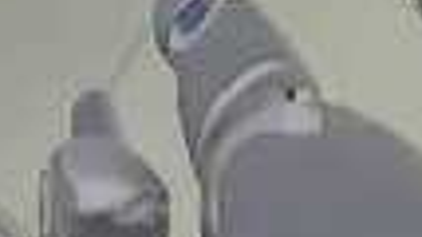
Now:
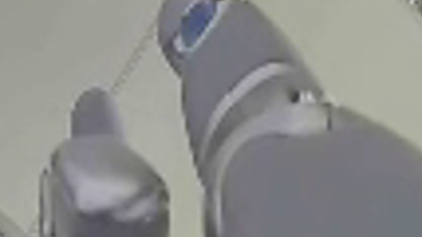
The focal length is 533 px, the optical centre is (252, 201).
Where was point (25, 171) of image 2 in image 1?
[25, 169]
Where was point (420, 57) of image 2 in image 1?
[416, 52]
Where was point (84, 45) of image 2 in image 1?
[81, 40]
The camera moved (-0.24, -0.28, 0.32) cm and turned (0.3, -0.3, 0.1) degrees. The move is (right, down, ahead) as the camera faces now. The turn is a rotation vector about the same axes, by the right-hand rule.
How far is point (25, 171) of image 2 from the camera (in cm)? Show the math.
Same point in image 1: (25, 169)
Lens distortion: too large to triangulate
Estimated depth ≈ 96.1 cm
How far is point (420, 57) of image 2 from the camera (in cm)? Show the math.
Same point in image 1: (416, 52)
Lens distortion: too large to triangulate
Estimated depth ≈ 152.3 cm
